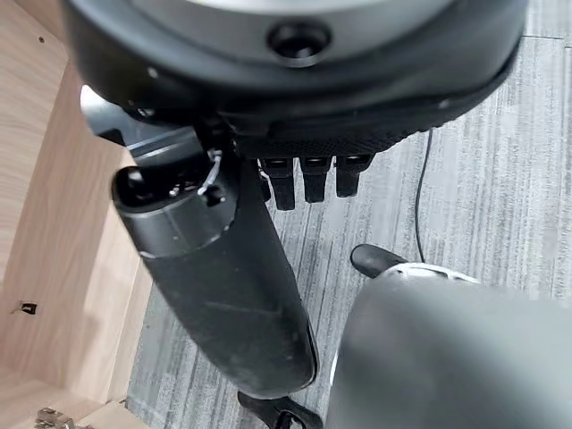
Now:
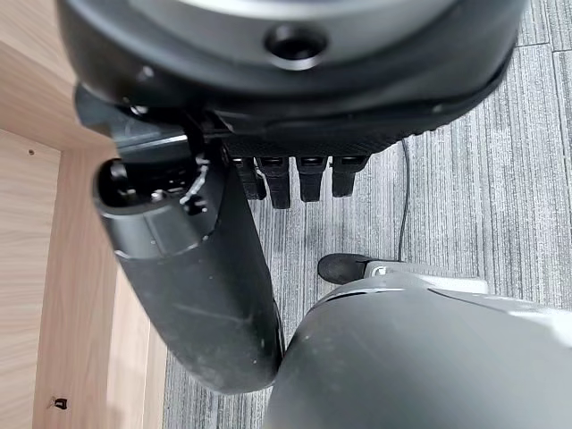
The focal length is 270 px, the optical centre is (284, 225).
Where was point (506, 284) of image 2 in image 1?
[495, 243]
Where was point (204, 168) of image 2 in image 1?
moved
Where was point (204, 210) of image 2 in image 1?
moved
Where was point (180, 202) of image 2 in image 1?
moved
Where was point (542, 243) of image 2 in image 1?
[531, 211]
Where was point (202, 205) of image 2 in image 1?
moved
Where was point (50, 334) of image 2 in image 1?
[28, 236]
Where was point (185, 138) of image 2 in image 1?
moved
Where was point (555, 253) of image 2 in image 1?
[542, 221]
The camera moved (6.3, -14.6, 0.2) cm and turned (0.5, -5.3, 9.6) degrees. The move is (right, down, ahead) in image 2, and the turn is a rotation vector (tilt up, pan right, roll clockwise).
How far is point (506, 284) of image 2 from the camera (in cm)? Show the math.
Match in image 1: (495, 243)
Lens distortion: small
Corrected for the turn = (495, 243) rotated by (-0.5, 5.3, -9.6) degrees = (539, 206)
Shift in y = 206 - 284 = -78 px
Pixels from centre = 206 - 225 = -19 px
Depth = (focal length * move down - pixels from centre * move ahead) / shift = (270 * (-14.6) - (-19) * 0.2) / (-78) = (-3942 - (-3.8)) / (-78) = -3938.2 / (-78) = 50.5 cm
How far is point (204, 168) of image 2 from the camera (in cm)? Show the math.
Match in image 1: it moved, so can't triangulate
Depth by eye ~ 6.5 cm
